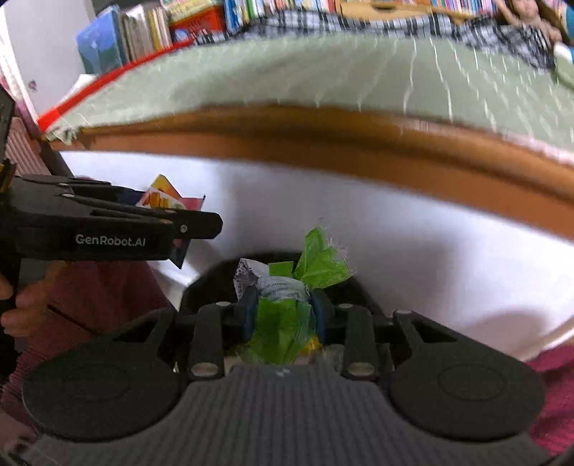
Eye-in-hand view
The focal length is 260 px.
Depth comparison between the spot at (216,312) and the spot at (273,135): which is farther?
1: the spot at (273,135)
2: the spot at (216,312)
1
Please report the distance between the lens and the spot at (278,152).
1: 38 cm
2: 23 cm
2
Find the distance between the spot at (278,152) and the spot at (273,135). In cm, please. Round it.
2 cm
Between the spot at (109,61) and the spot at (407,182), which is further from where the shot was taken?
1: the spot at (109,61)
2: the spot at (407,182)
1
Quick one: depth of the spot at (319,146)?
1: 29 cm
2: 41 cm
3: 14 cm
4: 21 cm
4
